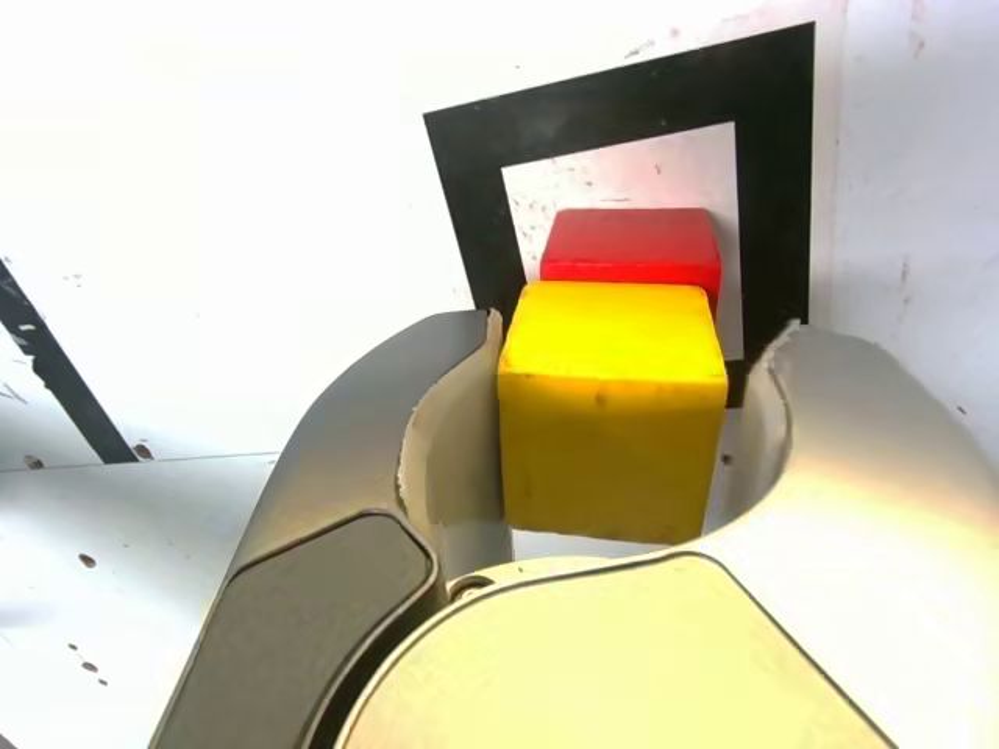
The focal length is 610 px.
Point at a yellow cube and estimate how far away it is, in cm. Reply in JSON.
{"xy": [612, 386], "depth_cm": 10.8}
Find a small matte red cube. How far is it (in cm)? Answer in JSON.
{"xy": [604, 245], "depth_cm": 14.7}
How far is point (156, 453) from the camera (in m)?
0.260
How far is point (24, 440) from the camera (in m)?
0.273
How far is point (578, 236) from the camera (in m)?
0.153
